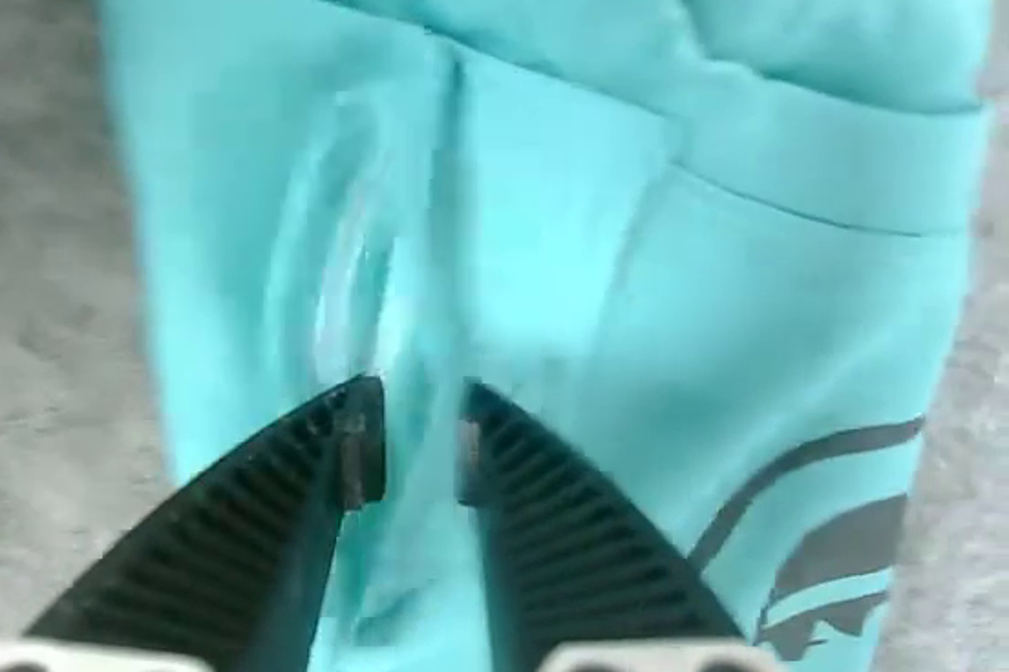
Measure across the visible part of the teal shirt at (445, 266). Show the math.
Actual size ≈ 14.2 cm
Endpoints: (143, 266), (967, 266)
Apparent size = 967 − 143 = 824 px
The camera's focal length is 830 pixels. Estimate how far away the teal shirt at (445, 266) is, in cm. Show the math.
Depth = focal length × actual size / apparent size = 830 × 14.2 / 824 = 14.3 cm
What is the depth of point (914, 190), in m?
0.13
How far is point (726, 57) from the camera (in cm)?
13.2
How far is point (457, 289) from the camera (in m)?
0.14
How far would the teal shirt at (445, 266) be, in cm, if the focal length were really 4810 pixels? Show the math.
Depth = focal length × actual size / apparent size = 4810 × 14.2 / 824 = 82.9 cm
